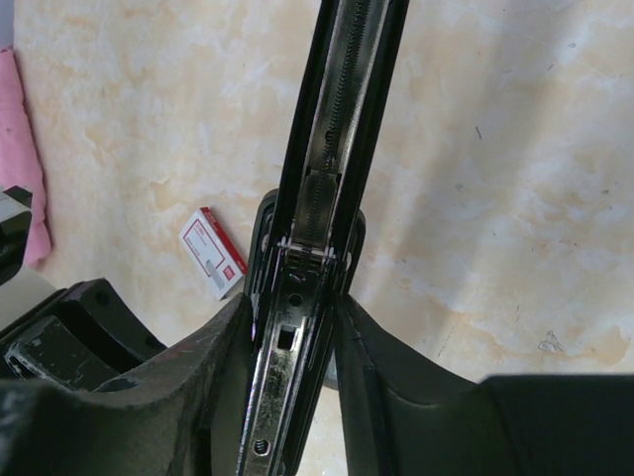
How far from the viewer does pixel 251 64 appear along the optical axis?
1.034ft

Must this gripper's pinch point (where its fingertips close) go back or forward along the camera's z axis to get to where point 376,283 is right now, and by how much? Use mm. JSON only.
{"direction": "forward", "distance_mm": 131}

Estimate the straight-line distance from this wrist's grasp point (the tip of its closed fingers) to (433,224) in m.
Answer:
0.13

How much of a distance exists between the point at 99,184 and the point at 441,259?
1.213ft

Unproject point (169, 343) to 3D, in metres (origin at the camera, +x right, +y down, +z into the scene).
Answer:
(-0.144, 0.103, 0.415)

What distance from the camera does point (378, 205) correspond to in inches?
10.71

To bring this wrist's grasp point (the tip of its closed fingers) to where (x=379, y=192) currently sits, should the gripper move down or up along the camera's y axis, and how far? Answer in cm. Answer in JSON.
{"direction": "up", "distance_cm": 5.0}

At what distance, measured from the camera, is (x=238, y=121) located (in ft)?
1.08

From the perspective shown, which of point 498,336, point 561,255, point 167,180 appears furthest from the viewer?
point 167,180

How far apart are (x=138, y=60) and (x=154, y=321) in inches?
9.81

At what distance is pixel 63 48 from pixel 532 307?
20.23 inches

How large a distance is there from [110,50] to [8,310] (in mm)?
317

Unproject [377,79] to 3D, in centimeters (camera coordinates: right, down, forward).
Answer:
(1.6, -4.2, 11.5)

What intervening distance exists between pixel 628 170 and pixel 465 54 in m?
0.10

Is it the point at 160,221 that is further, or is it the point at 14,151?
the point at 14,151

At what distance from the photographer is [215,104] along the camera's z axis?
0.34 metres

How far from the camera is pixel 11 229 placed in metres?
0.17

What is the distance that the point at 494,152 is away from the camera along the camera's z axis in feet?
0.76

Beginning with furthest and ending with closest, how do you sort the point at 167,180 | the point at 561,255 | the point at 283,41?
the point at 167,180, the point at 283,41, the point at 561,255

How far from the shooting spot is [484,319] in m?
0.24

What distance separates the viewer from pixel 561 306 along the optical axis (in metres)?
0.22

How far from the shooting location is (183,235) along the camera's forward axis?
1.186ft

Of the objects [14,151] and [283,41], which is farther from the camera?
[14,151]

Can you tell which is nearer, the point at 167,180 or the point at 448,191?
the point at 448,191

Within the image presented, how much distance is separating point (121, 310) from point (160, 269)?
0.683 feet

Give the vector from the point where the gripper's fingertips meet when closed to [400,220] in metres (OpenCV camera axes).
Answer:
(0.059, -0.032, 0.116)

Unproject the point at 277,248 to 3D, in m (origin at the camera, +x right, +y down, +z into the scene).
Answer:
(-0.012, 0.003, 0.129)
